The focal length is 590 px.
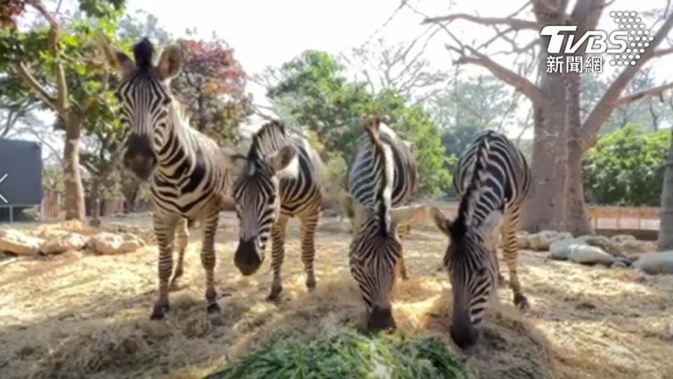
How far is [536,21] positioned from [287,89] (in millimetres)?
6437

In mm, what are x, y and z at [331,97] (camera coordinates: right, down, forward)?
(-107, -2149, 13875)

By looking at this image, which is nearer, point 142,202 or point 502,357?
point 502,357

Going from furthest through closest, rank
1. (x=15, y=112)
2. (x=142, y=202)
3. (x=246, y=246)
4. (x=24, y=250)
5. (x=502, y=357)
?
(x=15, y=112) → (x=142, y=202) → (x=24, y=250) → (x=246, y=246) → (x=502, y=357)

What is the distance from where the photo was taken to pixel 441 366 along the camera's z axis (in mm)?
2619

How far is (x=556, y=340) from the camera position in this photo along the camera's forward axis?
13.5ft

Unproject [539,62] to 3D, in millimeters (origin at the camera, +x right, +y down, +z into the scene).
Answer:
(4024, -2523, 11711)

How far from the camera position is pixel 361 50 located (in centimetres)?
1856

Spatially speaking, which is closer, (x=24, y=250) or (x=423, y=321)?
(x=423, y=321)

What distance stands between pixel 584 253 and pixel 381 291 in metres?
5.55

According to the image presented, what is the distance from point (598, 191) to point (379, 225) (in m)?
14.9

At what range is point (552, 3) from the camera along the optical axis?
1149cm

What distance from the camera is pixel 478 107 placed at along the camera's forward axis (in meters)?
42.1

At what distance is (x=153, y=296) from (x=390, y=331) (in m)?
3.01

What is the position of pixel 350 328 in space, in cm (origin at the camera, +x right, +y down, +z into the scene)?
(7, 64, 271)

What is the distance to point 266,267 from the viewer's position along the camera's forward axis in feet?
22.1

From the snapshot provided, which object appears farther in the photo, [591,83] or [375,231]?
[591,83]

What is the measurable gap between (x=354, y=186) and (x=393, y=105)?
9436mm

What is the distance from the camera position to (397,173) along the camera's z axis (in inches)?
199

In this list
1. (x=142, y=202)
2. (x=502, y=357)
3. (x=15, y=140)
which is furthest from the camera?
(x=142, y=202)

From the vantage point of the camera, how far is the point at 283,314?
447cm

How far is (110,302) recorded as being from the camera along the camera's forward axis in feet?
17.4

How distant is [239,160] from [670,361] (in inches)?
127
